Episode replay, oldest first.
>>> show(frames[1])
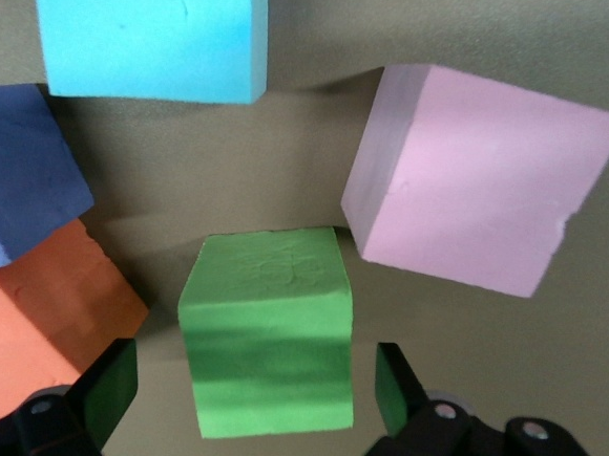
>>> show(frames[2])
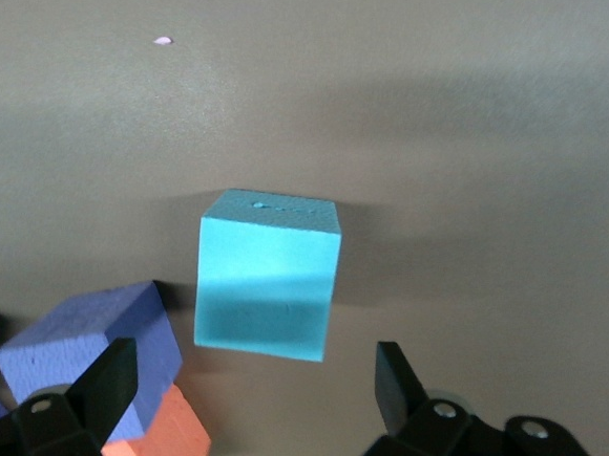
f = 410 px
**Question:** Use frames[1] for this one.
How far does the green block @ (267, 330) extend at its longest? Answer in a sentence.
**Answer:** I'd put the green block @ (267, 330) at 3.3 inches.

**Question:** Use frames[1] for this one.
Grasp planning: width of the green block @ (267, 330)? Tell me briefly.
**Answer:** 2.3 inches wide.

